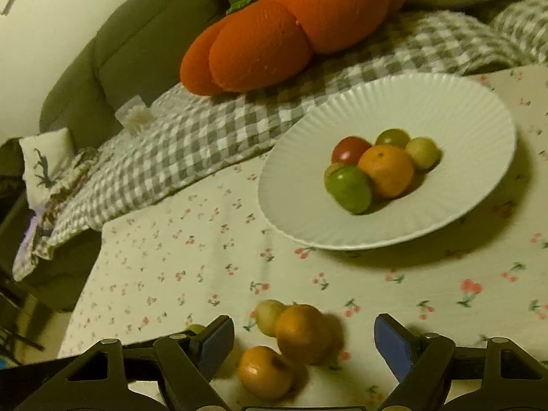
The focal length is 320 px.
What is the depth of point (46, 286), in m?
0.92
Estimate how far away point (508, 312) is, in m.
0.15
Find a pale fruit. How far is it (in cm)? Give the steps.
Position in the image: (267, 310)
Opposite edges: (261, 331), (274, 300)
Apparent size = √((274 − 261)² + (331 − 300)²) = 34 px
True size ≈ 2.4 cm
Depth = focal length × true size / apparent size = 320 × 2.4 / 34 = 22.6 cm
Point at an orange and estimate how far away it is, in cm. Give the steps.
Position in the image: (388, 164)
Opposite edges: (373, 146), (403, 192)
Apparent size = √((403 − 373)² + (192 − 146)²) = 55 px
True size ≈ 4.0 cm
Depth = focal length × true size / apparent size = 320 × 4.0 / 55 = 23.3 cm
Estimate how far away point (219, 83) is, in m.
0.34
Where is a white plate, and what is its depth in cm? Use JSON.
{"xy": [470, 124], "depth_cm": 21.4}
